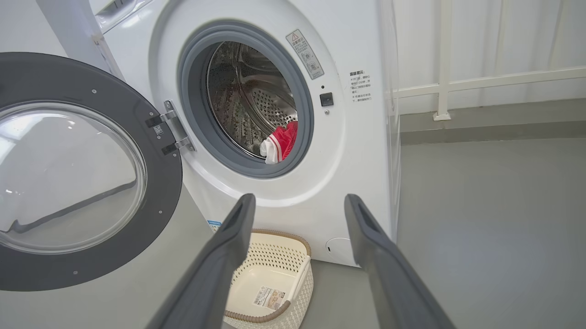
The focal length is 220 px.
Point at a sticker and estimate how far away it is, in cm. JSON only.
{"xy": [295, 38], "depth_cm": 34.1}
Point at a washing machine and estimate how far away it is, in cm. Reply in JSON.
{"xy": [239, 67], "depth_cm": 66.1}
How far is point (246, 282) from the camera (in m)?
0.63
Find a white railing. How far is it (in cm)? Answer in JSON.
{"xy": [448, 86], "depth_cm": 90.0}
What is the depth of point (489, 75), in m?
0.88
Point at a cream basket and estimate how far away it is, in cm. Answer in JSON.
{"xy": [273, 273], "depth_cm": 62.5}
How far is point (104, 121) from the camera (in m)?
0.41
